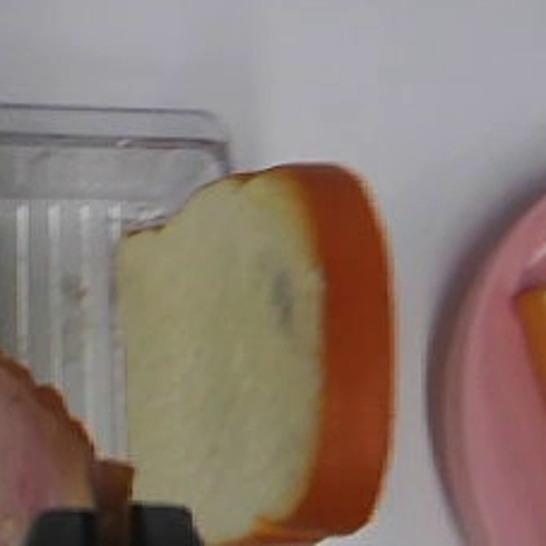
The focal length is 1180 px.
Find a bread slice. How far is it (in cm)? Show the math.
Position in the image: (256, 299)
Edges: (245, 176), (273, 543)
Apparent size = sqrt((273 - 245)^2 + (543 - 176)^2) = 368 px
Physical size: about 9.6 cm
Depth = focal length * physical size / apparent size = 1180 * 9.6 / 368 = 30.8 cm
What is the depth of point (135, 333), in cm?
38.9
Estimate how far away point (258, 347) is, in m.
0.31
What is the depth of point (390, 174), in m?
0.45
